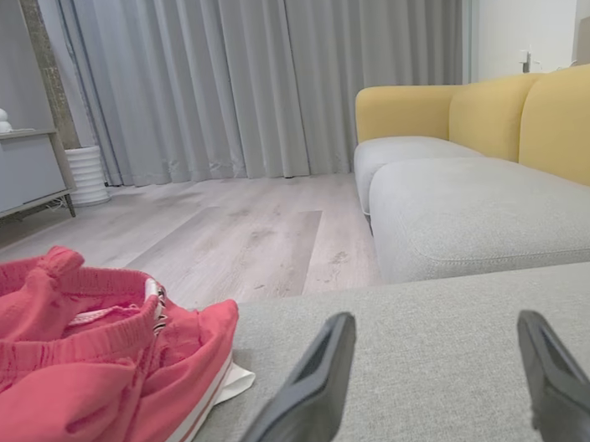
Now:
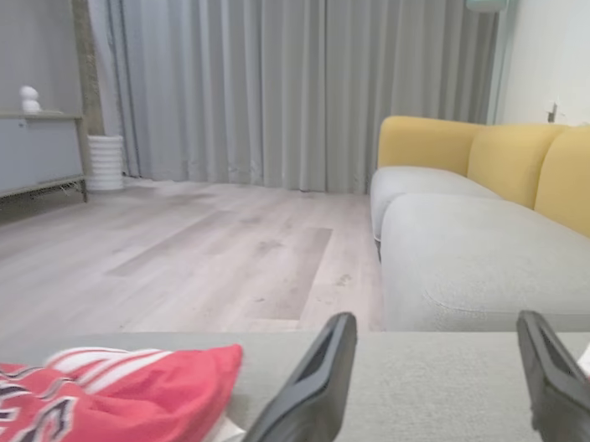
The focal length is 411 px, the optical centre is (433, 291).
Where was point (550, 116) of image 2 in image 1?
[524, 66]
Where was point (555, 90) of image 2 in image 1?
[527, 39]
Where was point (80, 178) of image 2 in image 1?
[64, 194]
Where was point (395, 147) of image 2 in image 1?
[372, 120]
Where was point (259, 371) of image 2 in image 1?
[261, 328]
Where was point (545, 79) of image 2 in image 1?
[515, 28]
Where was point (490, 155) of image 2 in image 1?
[469, 114]
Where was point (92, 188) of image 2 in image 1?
[78, 202]
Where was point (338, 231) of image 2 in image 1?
[328, 211]
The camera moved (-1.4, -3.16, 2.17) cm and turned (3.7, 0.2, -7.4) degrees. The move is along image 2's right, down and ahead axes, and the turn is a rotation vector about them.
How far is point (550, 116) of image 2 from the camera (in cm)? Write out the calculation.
Same point in image 1: (524, 66)
Lens distortion: small
With the camera's turn undone = (524, 66) rotated by (-3.7, -0.2, 7.4) degrees = (545, 112)
Shift in x = 545 - 550 = -5 px, too small to triangulate
Depth by eye ~ 231.4 cm
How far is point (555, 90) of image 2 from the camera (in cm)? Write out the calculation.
Same point in image 1: (527, 39)
Lens distortion: small
With the camera's turn undone = (527, 39) rotated by (-3.7, -0.2, 7.4) degrees = (551, 88)
Shift in x = 551 - 555 = -4 px, too small to triangulate
Depth by eye ~ 224.0 cm
